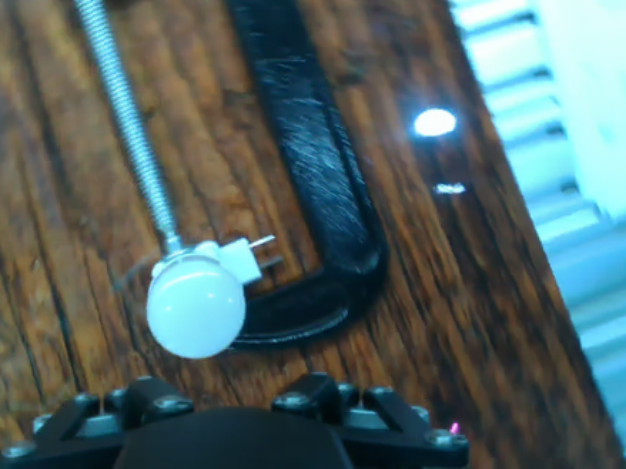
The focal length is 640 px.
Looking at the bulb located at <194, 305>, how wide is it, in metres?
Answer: 0.047 metres
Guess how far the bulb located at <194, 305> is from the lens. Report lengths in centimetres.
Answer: 31.1 centimetres
